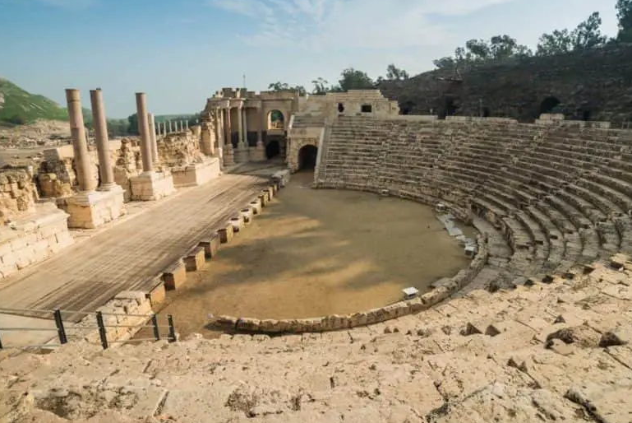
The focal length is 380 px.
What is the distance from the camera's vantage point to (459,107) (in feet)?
116

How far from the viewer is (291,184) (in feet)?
70.3

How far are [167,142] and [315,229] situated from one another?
477 inches

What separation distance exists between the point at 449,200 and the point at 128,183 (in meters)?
14.1

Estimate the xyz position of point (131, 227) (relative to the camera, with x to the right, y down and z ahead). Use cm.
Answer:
(-653, 54, 1350)

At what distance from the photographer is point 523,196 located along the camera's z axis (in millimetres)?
13258

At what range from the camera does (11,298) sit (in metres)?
8.68

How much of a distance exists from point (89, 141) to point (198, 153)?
5.86 m

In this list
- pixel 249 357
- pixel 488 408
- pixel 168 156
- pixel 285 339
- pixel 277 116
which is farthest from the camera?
pixel 277 116

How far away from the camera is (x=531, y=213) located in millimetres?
11930

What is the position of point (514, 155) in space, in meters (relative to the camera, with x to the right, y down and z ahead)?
(8.65, -2.49, 16.66)

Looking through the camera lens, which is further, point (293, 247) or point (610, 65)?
point (610, 65)

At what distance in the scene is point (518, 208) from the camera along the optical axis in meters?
12.8

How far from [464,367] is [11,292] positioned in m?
9.98

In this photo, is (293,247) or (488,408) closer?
(488,408)

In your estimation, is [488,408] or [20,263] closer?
[488,408]

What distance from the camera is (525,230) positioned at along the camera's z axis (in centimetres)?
1119

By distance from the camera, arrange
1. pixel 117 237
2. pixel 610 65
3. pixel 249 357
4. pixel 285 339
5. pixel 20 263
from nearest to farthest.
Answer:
pixel 249 357 → pixel 285 339 → pixel 20 263 → pixel 117 237 → pixel 610 65

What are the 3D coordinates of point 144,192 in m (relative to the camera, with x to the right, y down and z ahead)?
(-7.70, -0.86, 17.06)

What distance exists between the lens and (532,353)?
3.74 m

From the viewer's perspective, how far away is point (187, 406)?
2871 millimetres

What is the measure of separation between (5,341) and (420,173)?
16.6 meters

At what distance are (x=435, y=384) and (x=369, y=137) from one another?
2094 cm
